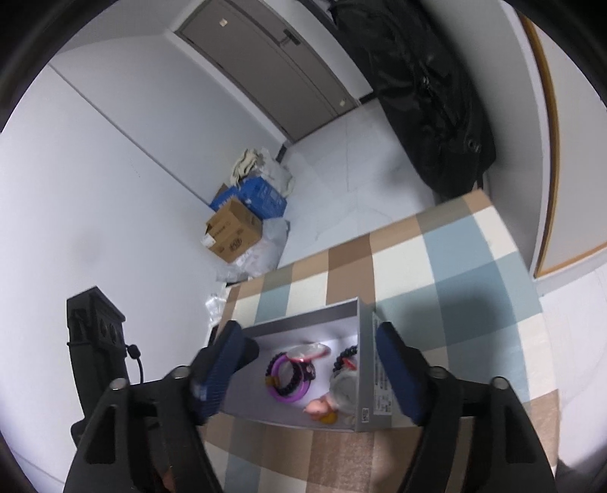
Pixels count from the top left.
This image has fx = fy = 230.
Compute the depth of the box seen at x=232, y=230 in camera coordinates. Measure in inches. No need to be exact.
44
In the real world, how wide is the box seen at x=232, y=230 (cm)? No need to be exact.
30
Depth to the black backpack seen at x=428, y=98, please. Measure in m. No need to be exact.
0.24
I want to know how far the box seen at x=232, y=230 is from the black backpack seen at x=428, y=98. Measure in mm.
1053
